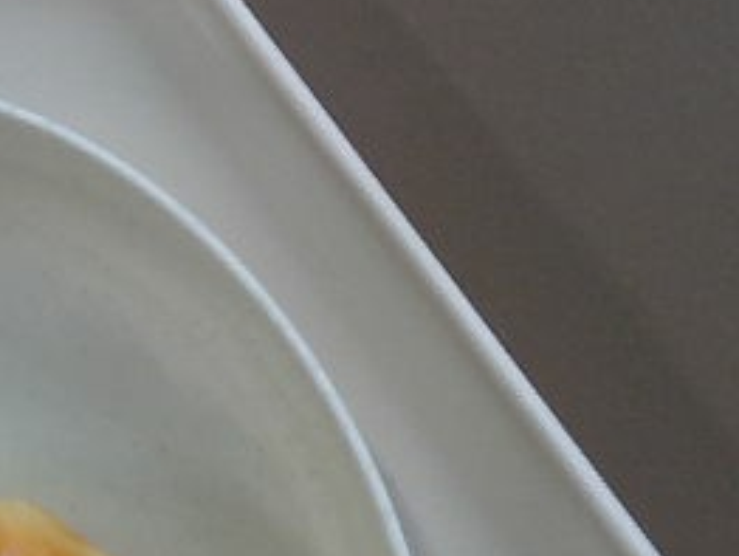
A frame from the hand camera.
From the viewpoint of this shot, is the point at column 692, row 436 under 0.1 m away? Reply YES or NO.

NO

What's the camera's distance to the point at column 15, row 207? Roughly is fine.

0.21 m

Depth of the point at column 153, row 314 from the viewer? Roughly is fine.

0.21 m

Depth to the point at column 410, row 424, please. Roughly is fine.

0.21 m

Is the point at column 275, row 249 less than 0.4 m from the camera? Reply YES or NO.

YES

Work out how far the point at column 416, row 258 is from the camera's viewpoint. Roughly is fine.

0.21 m

